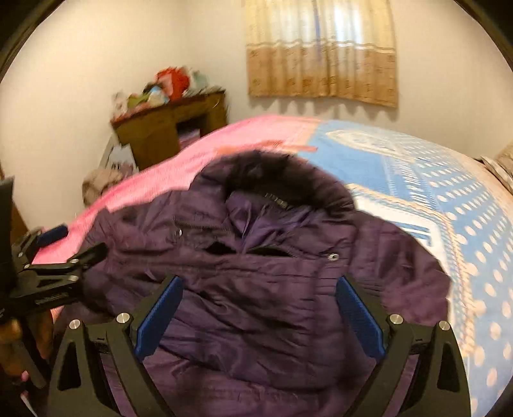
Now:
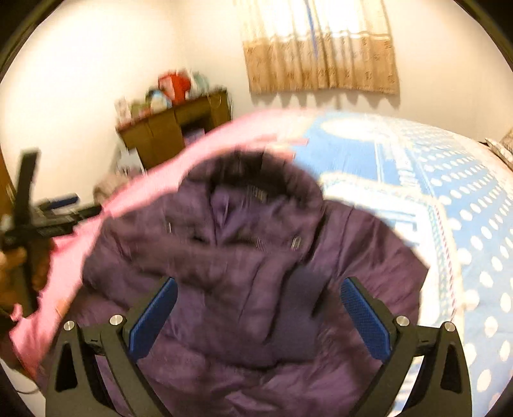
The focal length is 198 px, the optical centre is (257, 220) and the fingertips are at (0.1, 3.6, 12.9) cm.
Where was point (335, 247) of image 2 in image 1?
[370, 261]
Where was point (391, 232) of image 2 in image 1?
[421, 247]
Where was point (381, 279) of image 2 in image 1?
[415, 293]
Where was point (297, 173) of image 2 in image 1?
[330, 180]
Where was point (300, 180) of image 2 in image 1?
[334, 188]
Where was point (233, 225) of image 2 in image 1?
[257, 233]
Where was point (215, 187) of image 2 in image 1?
[231, 190]
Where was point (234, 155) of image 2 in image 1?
[254, 156]
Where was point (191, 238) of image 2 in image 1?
[209, 244]
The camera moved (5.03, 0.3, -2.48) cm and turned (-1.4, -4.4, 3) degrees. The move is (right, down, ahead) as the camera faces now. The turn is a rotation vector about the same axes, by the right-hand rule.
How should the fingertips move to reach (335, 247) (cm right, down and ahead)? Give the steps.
In image 1: (370, 261)
Lens distortion: too large to triangulate
Depth by eye ≈ 19.7 cm
Right of the camera ≈ 8.2 cm
Down from the camera ≈ 2.9 cm
Offset = (right, down, depth) - fingertips = (8.2, 2.9, 19.7) - (0.1, 3.6, 12.9) = (8.1, -0.7, 6.8) cm
Would the fingertips close on that exact spot? no
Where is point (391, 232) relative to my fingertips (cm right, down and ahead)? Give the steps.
In image 1: (421, 247)
Lens distortion: too large to triangulate
Depth by eye ≈ 17.5 cm
Right of the camera ≈ 14.2 cm
Down from the camera ≈ 1.3 cm
Offset = (right, down, depth) - fingertips = (14.2, 1.3, 17.5) - (0.1, 3.6, 12.9) = (14.1, -2.3, 4.6) cm
Would the fingertips close on that exact spot? no
